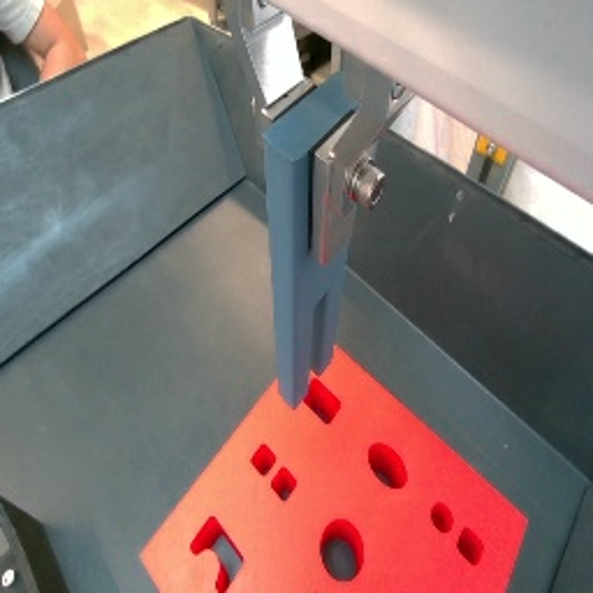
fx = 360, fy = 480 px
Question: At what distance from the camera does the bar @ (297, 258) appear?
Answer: approx. 14.2 cm

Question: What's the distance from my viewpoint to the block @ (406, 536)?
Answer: approx. 29.5 cm

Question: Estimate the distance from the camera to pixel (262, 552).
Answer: approx. 29.2 cm

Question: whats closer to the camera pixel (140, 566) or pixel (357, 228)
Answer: pixel (140, 566)

